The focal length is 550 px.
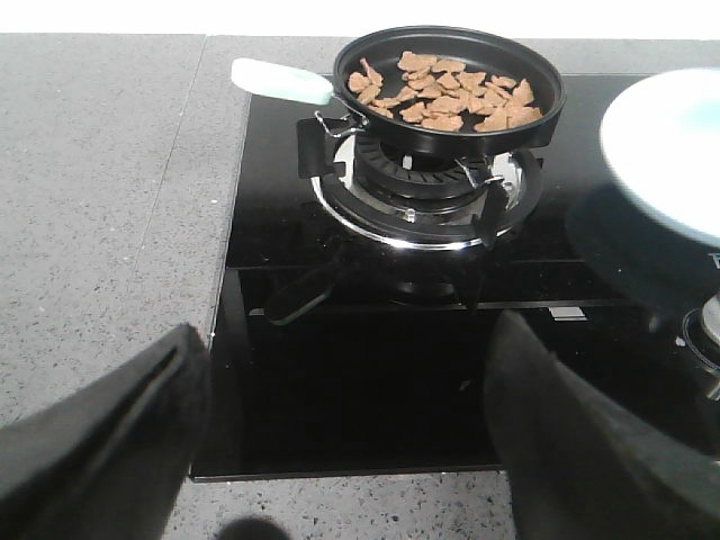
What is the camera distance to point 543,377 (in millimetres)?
95

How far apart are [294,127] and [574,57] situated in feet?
1.140

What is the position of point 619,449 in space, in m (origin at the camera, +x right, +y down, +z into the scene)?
(0.035, 0.028, 0.076)

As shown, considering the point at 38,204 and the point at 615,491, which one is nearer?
the point at 615,491

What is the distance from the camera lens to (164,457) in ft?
0.301

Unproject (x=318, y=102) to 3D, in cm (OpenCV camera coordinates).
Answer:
(-2.6, -8.9, 34.5)

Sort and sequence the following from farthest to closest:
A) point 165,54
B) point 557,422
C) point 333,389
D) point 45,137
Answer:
point 165,54
point 45,137
point 333,389
point 557,422

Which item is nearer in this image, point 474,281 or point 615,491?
point 615,491

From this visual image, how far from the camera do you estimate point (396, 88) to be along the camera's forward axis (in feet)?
1.402

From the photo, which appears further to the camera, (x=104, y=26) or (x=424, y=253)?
(x=104, y=26)

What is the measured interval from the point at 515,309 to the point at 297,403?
0.496 feet

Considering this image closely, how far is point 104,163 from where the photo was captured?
1.495ft

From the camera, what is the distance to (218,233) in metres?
0.402

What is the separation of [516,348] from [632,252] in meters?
0.336

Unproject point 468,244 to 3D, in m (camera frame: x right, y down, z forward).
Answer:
(0.076, 0.000, 0.388)

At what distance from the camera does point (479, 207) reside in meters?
0.403

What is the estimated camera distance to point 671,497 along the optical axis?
0.066m

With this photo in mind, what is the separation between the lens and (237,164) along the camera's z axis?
462mm

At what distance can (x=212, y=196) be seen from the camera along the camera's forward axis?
43.2 cm

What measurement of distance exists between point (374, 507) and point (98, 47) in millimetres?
558

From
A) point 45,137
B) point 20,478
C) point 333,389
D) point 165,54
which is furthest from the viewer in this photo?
point 165,54

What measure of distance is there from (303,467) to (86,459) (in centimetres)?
22.4

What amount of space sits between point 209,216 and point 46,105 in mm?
231
